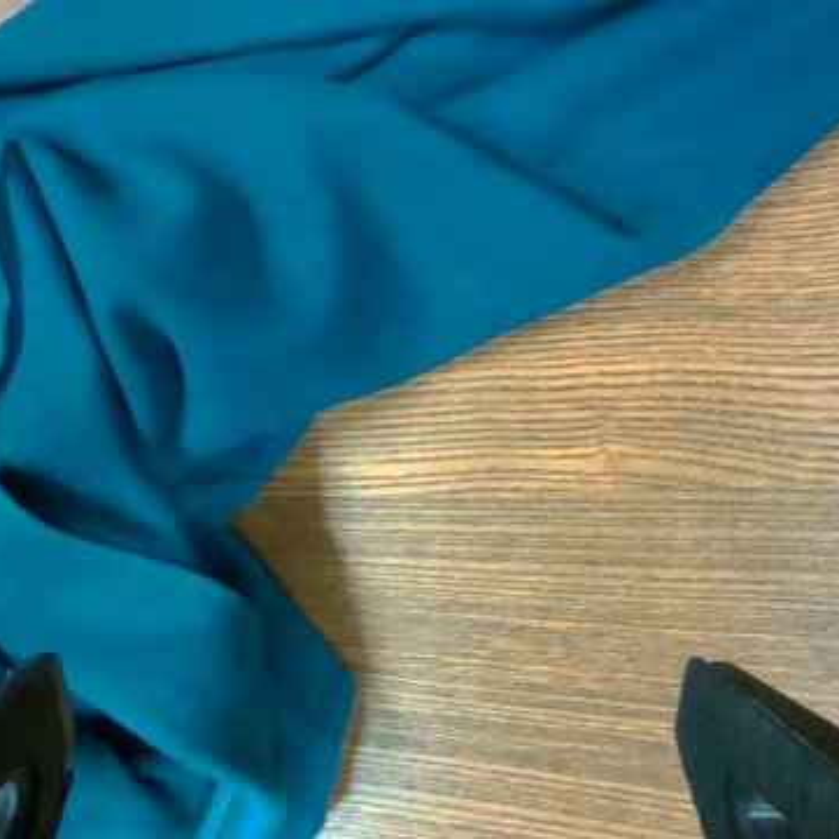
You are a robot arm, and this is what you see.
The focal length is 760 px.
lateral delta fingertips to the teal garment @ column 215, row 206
About 5.4 cm to the left, I think.

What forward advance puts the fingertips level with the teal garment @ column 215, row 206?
Looks like 16.3 cm.

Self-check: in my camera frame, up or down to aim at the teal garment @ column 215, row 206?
Needs to go up.

